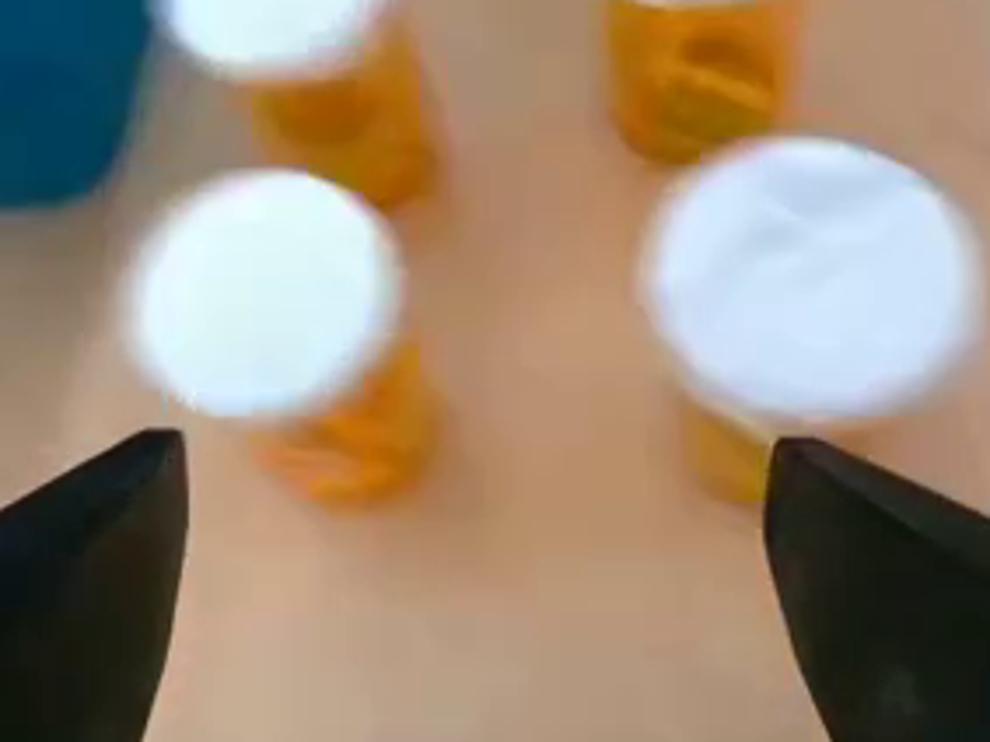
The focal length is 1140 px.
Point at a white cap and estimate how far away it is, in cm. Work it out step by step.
Location: (809, 271)
Endpoints: (641, 283), (981, 283)
Size in the image = 981 - 641 = 340 px
Actual size: about 4.7 cm
Distance = focal length * actual size / size in the image = 1140 * 4.7 / 340 = 15.8 cm
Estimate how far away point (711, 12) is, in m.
0.20
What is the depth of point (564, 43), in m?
0.28
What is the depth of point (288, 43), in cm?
21.0
